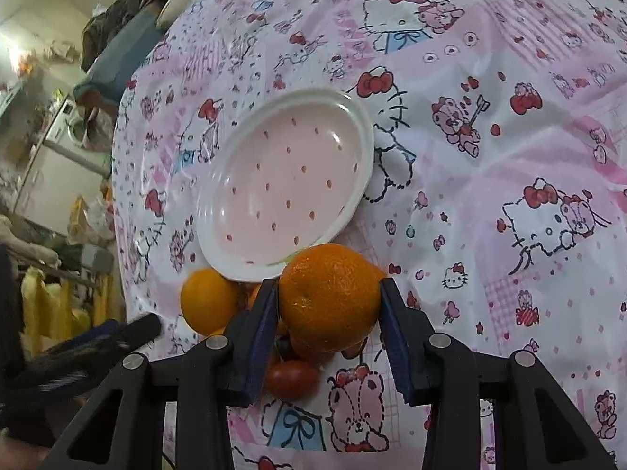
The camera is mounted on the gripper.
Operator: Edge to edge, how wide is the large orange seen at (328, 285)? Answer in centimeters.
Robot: That'd be about 4.0 cm.
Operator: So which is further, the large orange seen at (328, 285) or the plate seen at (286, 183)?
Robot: The plate, it's more distant.
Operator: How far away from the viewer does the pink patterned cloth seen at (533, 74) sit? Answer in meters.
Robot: About 0.174 m from the camera.
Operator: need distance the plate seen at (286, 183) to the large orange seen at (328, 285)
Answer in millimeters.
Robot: About 192 mm.
